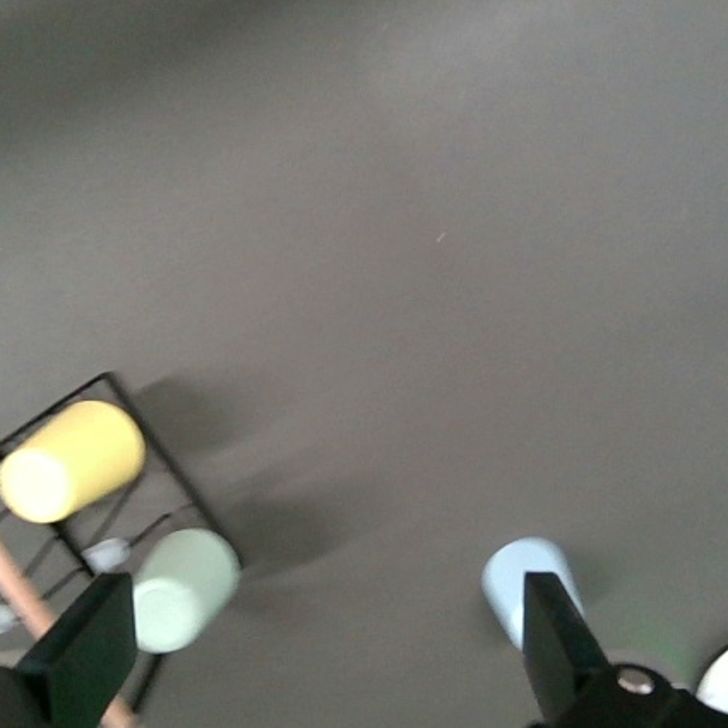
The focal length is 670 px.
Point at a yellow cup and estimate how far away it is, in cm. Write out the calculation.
Position in the image: (86, 453)
Edges: (3, 500), (135, 423)
Size in pixels = sqrt((135 - 3)^2 + (500 - 423)^2) = 153 px
Real size ≈ 10.9 cm
Distance from the camera = focal length * real size / size in pixels = 670 * 10.9 / 153 = 47.7 cm
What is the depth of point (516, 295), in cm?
59.4
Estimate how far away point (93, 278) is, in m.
0.58
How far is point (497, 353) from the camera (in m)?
0.60
